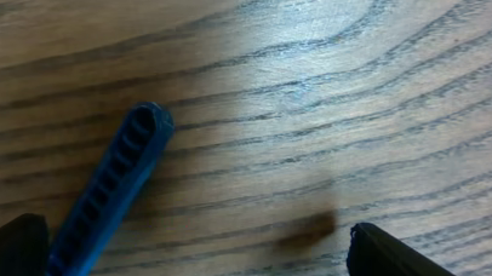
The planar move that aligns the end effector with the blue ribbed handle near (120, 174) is 2 centimeters to the left and 1 centimeter up.
